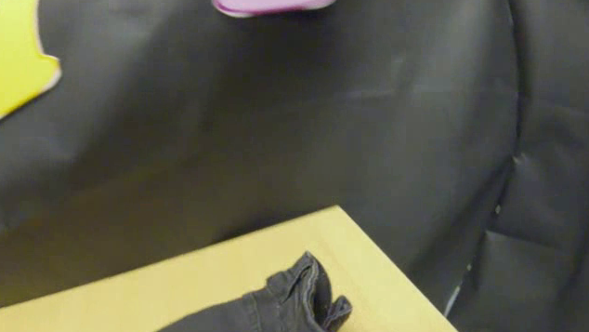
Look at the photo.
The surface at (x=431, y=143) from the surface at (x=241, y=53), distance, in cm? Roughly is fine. 34 cm
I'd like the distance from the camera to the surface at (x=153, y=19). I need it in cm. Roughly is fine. 32 cm
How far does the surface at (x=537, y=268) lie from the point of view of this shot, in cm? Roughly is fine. 49 cm
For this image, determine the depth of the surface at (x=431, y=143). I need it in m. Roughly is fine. 0.48 m
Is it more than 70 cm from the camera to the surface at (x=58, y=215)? no
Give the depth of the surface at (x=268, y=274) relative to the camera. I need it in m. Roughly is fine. 0.35 m
